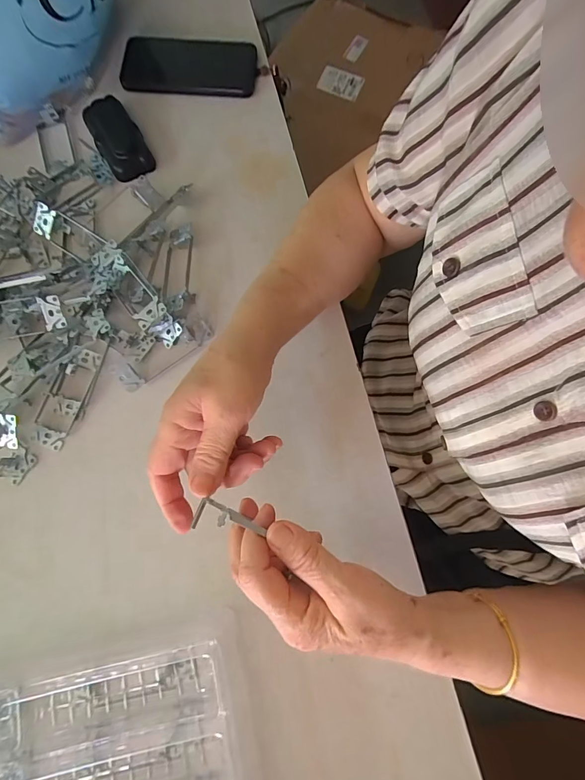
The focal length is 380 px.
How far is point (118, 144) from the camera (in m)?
0.43
